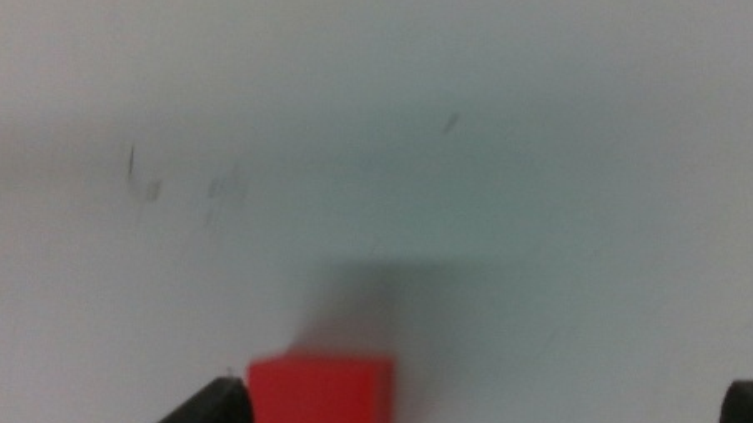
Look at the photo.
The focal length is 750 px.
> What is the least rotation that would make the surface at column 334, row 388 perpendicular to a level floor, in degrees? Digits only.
87
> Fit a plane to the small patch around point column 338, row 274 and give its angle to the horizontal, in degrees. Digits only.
0
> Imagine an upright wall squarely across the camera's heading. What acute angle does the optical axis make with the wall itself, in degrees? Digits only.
12
